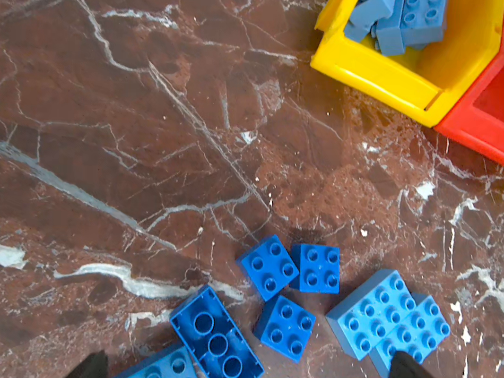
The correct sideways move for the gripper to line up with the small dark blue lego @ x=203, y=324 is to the left.
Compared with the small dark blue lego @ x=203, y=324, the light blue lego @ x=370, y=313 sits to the right in the photo.
